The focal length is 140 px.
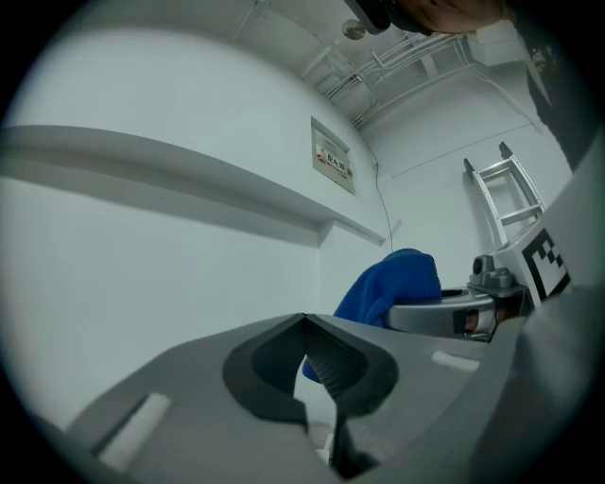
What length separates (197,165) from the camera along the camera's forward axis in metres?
0.38

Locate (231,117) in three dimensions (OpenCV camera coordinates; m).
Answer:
(-0.276, -0.473, 0.408)

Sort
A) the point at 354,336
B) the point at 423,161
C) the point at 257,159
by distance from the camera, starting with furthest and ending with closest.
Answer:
1. the point at 423,161
2. the point at 257,159
3. the point at 354,336

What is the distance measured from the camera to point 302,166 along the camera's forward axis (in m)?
0.60

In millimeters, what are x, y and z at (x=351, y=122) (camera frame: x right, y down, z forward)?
(555, -1384, 1330)

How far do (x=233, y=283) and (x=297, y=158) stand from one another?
58.5cm

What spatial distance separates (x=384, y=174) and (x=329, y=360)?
1536mm

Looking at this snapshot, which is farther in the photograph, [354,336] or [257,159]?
[257,159]

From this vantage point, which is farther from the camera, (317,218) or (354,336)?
(317,218)

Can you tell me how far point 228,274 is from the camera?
0.47 m

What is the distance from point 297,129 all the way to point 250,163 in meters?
0.41

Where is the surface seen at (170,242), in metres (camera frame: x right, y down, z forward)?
(-0.434, 0.004, 0.368)

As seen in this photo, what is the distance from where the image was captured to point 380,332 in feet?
0.22

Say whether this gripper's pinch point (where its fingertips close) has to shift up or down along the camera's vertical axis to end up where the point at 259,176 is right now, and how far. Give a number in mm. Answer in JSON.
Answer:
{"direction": "up", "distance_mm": 281}

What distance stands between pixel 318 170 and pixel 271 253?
0.51 meters

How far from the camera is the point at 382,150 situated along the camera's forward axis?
1233 millimetres

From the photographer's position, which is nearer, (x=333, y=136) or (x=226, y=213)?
(x=226, y=213)

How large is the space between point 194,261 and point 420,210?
1421mm

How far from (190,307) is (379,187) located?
1524 millimetres

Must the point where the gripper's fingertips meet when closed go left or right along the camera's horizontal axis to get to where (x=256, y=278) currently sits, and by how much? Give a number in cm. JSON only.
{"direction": "left", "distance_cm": 19.0}

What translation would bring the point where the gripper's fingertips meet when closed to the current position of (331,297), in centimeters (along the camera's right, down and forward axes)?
(12.9, 22.1, 55.5)

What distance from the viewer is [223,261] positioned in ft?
1.54

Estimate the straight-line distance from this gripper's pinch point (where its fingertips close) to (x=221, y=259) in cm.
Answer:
46.6

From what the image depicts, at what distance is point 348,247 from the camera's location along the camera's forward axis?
0.79 metres

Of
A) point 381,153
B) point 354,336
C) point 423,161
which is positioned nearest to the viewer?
point 354,336

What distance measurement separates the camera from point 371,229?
91.1 centimetres

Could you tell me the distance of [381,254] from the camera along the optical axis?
1.06 m
